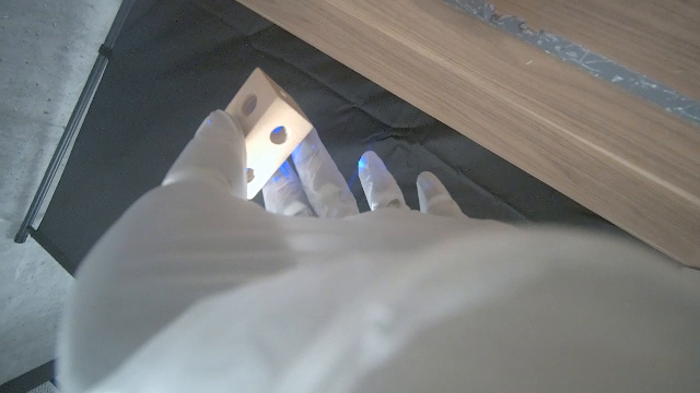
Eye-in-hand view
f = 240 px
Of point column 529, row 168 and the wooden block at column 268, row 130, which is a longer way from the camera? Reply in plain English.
Point column 529, row 168, by depth.

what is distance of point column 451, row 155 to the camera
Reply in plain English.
It's 460 millimeters away.

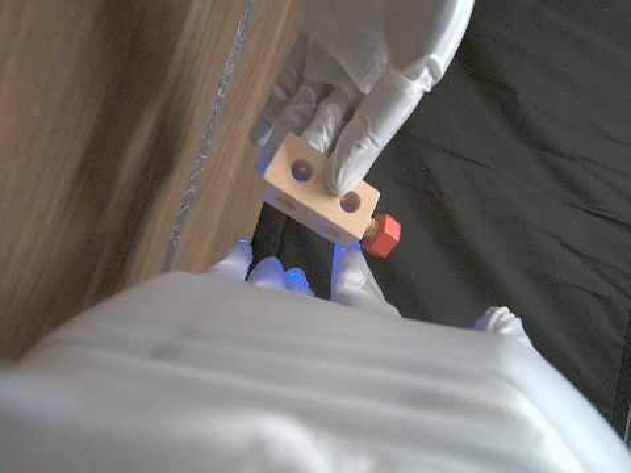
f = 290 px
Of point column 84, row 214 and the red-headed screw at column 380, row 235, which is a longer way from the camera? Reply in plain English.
Point column 84, row 214, by depth.

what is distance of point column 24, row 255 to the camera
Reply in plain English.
It's 182 millimeters away.

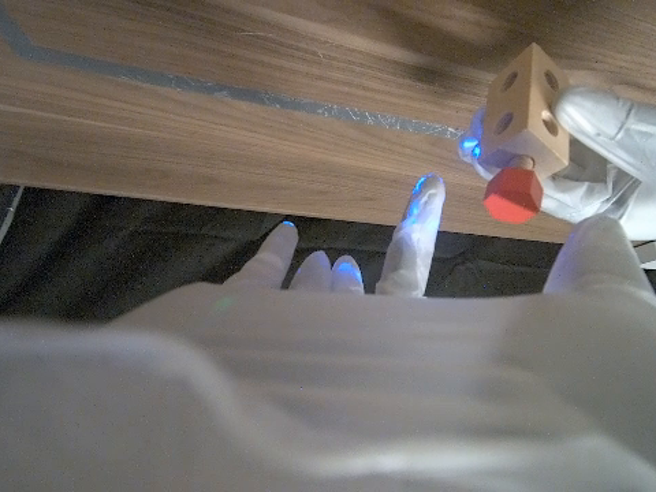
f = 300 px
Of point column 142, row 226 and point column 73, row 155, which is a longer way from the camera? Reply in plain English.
Point column 142, row 226, by depth.

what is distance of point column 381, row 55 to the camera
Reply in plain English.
It's 279 millimeters away.

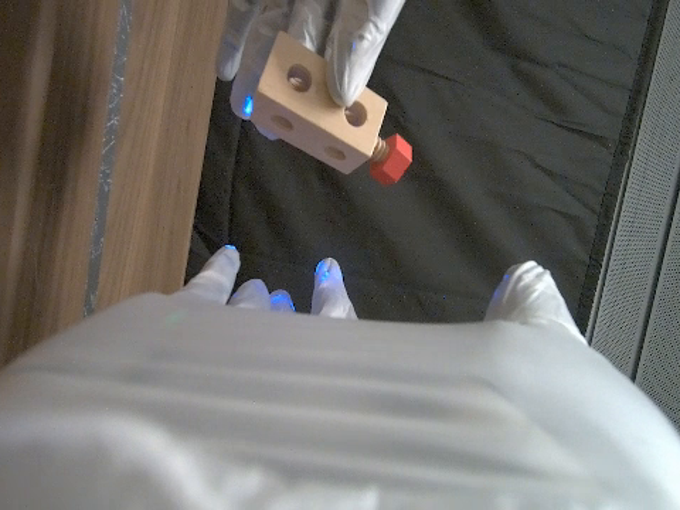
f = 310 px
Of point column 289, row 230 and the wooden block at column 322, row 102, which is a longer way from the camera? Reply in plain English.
Point column 289, row 230, by depth.

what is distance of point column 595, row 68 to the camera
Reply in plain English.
It's 656 millimeters away.

